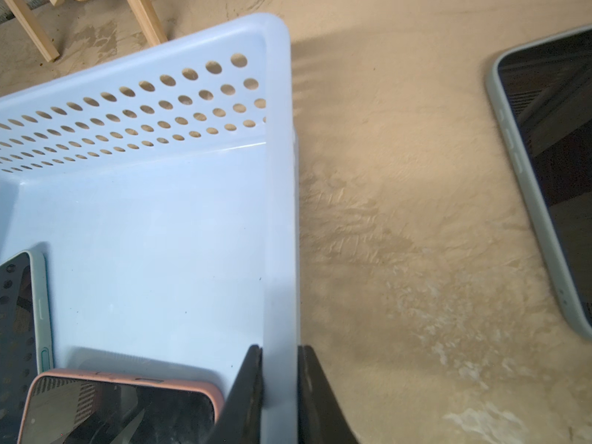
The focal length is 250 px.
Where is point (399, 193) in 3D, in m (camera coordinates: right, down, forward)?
(0.065, -0.017, 0.161)

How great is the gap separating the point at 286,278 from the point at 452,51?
0.188 m

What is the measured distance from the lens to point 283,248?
0.089 metres

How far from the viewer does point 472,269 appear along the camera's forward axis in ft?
0.471

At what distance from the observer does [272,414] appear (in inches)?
2.95

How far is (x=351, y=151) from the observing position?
175mm

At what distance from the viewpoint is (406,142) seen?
167 mm

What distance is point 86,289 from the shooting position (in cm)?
19.4

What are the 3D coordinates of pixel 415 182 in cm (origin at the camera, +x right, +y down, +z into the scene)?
(7.4, -2.3, 16.0)

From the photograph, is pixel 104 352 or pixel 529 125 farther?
pixel 104 352

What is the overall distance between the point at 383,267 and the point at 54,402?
242 millimetres

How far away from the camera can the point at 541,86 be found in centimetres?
14.8

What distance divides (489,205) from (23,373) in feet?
1.126

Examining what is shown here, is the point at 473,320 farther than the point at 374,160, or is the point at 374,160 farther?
the point at 374,160

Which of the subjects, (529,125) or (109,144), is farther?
(109,144)

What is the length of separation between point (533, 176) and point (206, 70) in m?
0.187

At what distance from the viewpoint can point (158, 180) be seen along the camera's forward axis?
20.3 cm

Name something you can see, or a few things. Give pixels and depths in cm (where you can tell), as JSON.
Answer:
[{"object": "green-cased phone", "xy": [13, 339], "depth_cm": 18.9}, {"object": "pink-cased phone", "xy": [121, 403], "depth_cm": 15.5}, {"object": "grey-cased phone", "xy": [582, 185]}]
